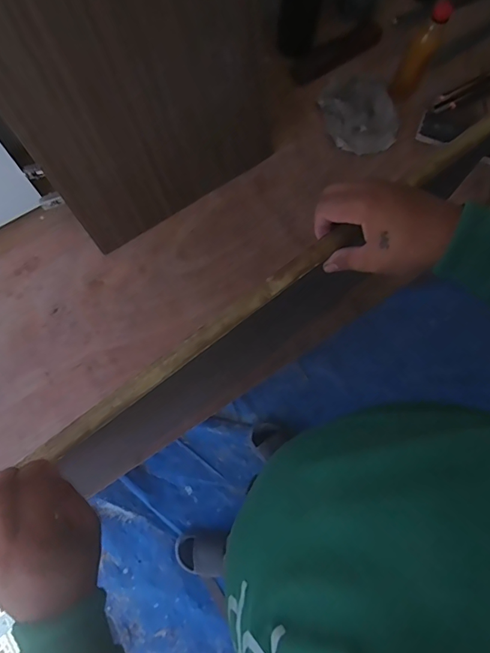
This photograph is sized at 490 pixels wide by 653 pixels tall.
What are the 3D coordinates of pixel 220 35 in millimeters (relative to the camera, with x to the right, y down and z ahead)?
(-35, -411, 613)

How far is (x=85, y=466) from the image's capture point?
0.666m

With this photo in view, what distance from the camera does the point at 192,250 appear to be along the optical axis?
2.596 ft

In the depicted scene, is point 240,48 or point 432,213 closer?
point 432,213

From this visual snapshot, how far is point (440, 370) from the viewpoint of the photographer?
1.361 metres

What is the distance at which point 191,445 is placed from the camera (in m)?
1.320

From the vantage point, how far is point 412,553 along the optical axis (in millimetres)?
218

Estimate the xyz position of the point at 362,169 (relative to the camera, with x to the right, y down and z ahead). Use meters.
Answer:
(0.228, -0.305, 0.839)

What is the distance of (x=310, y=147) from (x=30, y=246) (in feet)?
1.892

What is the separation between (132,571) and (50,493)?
1.095m

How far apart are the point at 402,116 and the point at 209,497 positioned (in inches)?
43.82

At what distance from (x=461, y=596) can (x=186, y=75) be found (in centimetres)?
67.6

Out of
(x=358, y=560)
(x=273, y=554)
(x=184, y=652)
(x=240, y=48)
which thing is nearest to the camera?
(x=358, y=560)

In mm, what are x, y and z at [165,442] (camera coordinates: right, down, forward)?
(-136, 198, 720)

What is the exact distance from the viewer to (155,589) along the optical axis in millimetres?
1228

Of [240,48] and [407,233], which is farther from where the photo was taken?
[240,48]

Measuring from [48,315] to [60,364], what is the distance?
0.092 metres

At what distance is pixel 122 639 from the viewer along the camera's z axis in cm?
117.9

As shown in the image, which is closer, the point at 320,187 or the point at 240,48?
the point at 240,48

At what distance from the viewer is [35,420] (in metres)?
0.718

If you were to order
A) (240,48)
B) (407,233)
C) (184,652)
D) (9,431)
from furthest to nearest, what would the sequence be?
(184,652), (9,431), (240,48), (407,233)

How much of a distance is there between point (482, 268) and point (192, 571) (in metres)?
1.175

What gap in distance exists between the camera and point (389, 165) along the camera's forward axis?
84.1 centimetres
